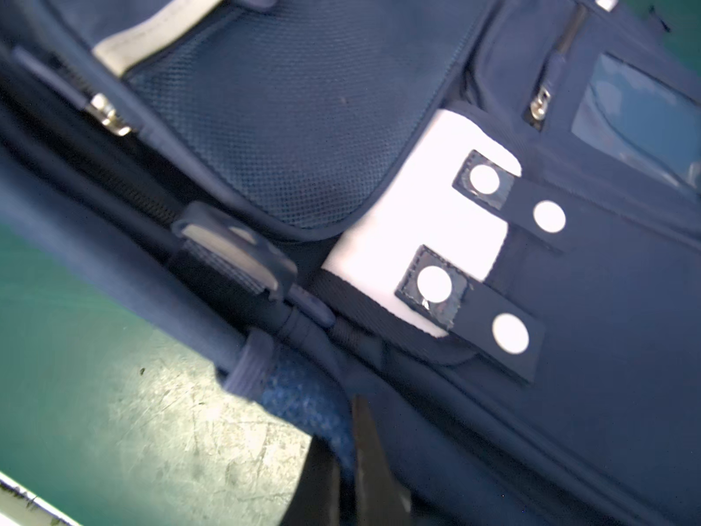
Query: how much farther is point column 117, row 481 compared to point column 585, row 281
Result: 3.3 centimeters.
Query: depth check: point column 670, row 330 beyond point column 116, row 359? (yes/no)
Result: No.
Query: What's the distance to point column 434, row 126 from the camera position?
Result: Around 16.1 centimeters.
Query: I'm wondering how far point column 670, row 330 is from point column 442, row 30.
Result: I get 19.0 centimeters.
